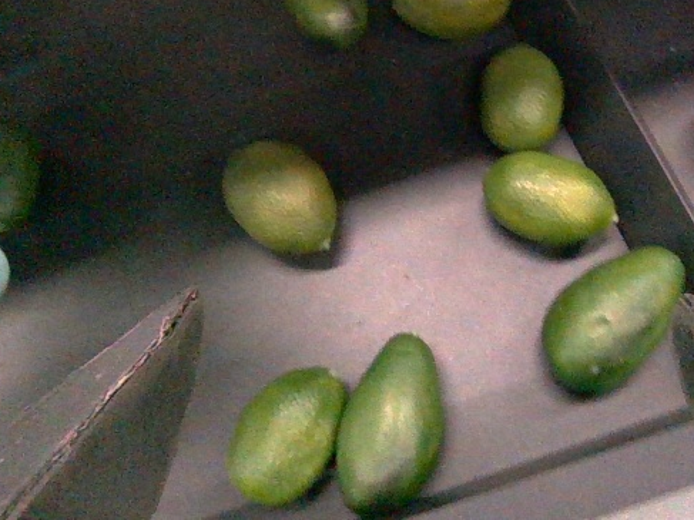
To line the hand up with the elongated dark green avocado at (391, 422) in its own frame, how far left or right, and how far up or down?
7 millimetres left, 181 millimetres down
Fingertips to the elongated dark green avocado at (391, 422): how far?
around 215 millimetres
